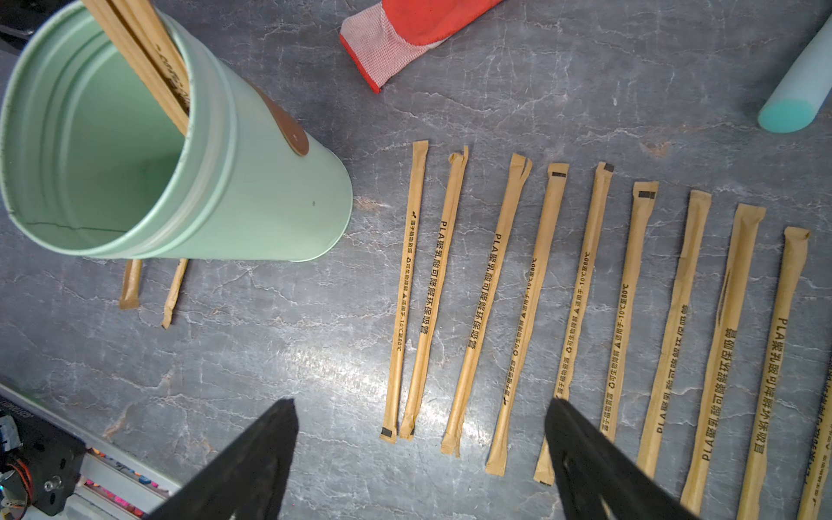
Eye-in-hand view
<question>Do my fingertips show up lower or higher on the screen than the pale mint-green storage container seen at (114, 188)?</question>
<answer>Lower</answer>
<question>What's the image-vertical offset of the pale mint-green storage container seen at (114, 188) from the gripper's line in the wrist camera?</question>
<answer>0.047 metres up</answer>
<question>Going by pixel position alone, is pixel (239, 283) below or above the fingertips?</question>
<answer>Above</answer>
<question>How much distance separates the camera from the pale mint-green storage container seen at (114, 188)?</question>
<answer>0.156 metres</answer>
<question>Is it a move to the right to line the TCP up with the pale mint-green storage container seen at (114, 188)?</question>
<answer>Nope</answer>
